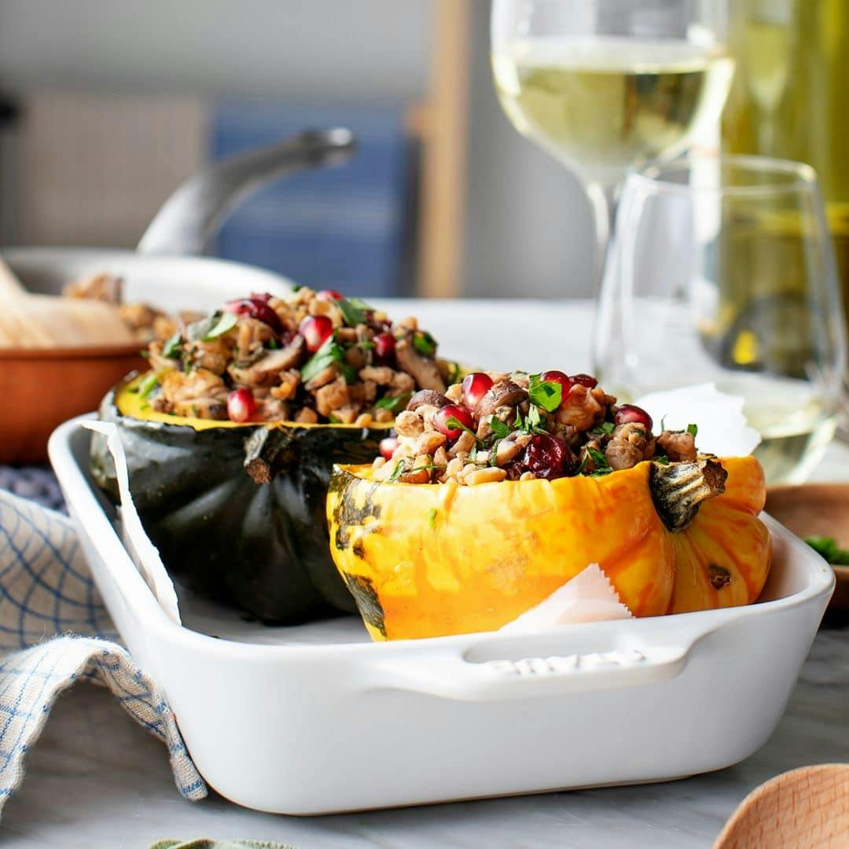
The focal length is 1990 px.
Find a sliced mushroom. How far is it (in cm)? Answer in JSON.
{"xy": [269, 365], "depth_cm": 70.6}
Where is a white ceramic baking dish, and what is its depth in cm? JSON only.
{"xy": [454, 688], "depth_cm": 55.2}
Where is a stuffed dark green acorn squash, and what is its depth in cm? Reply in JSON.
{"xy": [262, 442], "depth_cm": 68.9}
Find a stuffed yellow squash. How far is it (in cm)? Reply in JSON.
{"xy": [541, 512], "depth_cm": 59.2}
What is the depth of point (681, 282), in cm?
88.8
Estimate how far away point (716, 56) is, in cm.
92.5
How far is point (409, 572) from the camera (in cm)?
61.1
